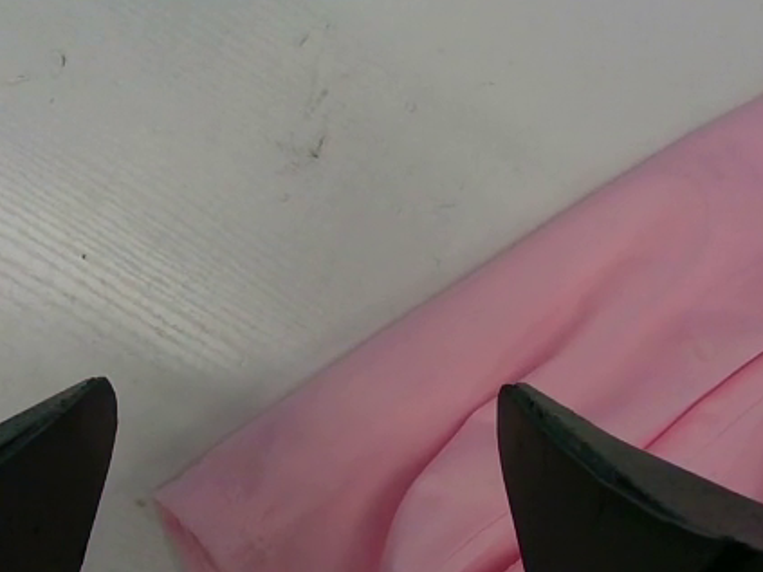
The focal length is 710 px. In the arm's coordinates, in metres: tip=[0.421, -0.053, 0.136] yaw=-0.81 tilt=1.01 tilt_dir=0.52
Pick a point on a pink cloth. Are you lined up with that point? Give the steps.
Pink cloth: at (715, 309)
Where the gripper would land if lowered vertically: (207, 384)
Gap right in the image ≈ 0.242 m
Gap up in the image ≈ 0.036 m
Image right, in the arm's axes = (cos(yaw), sin(yaw)) = (cos(-0.81), sin(-0.81)) = (0.689, -0.724)
Image up, in the arm's axes = (-sin(yaw), cos(yaw)) = (0.724, 0.689)
Move = gap right × image right + gap up × image up = 0.242 × (0.689, -0.724) + 0.036 × (0.724, 0.689) = (0.193, -0.150) m
New position = tip + move = (0.421, -0.053) + (0.193, -0.150) = (0.614, -0.203) m
Length of the move = √(0.193² + (-0.150)²) = 0.244 m
Lined up (within 0.02 m)? 0.244 ≥ 0.02, so no
